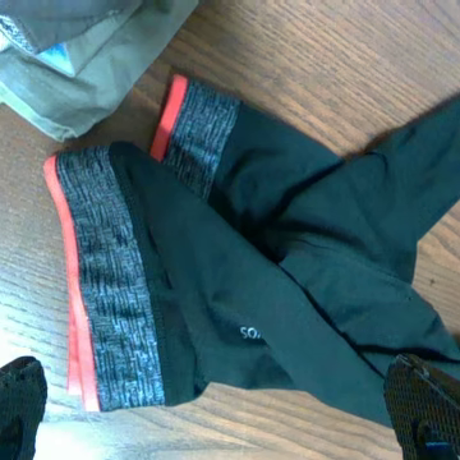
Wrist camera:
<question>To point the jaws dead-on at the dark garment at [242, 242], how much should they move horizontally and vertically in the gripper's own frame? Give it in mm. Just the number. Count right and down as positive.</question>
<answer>(14, 36)</answer>
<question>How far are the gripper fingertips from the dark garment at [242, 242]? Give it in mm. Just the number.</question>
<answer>142</answer>
